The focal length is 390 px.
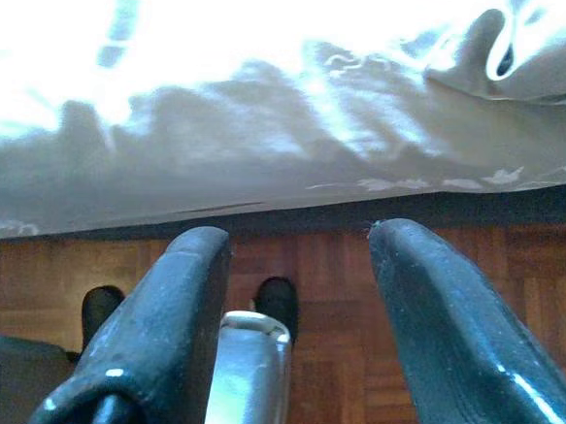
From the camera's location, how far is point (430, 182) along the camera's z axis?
0.976ft

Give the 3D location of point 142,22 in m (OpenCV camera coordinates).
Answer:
(-0.076, -0.103, 0.214)

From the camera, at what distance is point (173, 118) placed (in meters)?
0.240

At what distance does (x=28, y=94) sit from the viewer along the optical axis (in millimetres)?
224

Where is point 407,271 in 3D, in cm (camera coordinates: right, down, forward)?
(2.5, 1.2, 7.8)

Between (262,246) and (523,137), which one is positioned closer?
(523,137)

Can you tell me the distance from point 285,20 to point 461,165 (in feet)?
0.513

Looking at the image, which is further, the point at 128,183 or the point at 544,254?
the point at 544,254

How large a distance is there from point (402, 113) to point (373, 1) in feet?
0.217

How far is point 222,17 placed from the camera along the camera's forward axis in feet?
0.694

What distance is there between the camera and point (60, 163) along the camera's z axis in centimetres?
26.4

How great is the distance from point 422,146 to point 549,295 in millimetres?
617

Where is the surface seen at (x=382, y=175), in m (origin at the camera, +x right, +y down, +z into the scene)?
(0.072, -0.027, 0.284)

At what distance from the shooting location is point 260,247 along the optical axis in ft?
2.234

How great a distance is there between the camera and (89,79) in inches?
8.68

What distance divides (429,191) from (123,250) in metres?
0.550

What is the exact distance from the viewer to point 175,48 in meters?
0.215

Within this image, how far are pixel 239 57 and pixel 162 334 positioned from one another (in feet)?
0.630

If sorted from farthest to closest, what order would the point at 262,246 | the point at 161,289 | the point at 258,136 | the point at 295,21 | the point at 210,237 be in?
the point at 262,246
the point at 258,136
the point at 295,21
the point at 210,237
the point at 161,289

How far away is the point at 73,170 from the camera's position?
0.889ft

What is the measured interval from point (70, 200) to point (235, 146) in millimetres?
141

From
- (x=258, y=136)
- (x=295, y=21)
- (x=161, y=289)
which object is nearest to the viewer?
(x=161, y=289)

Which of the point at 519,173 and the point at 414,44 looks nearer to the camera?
the point at 414,44
